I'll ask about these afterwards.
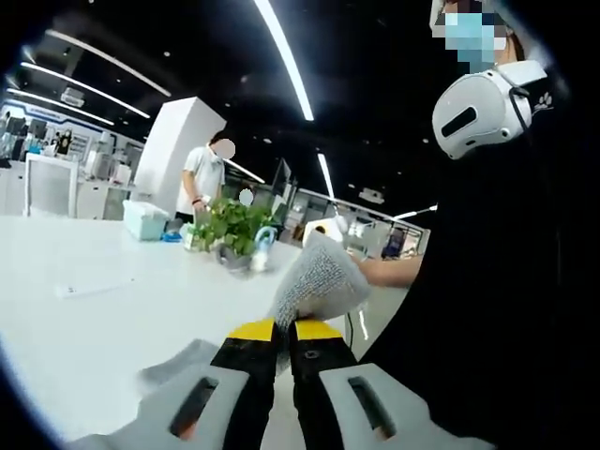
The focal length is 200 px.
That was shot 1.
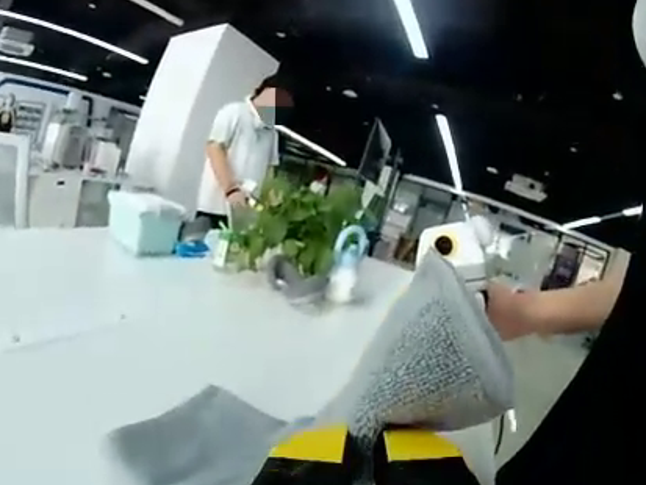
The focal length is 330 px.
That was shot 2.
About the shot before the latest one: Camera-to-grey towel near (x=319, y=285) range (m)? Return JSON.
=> {"answer_m": 0.102}
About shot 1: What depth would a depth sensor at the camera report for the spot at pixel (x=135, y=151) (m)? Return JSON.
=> {"answer_m": 4.070}
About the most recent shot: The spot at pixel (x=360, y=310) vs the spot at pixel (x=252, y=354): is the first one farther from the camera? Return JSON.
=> {"answer": true}
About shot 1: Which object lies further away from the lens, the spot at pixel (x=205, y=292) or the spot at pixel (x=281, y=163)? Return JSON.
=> {"answer": "spot at pixel (x=281, y=163)"}
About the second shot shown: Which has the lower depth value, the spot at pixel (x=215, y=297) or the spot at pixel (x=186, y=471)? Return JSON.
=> {"answer": "spot at pixel (x=186, y=471)"}
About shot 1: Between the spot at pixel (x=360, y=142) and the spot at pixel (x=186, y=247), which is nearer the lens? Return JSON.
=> {"answer": "spot at pixel (x=186, y=247)"}
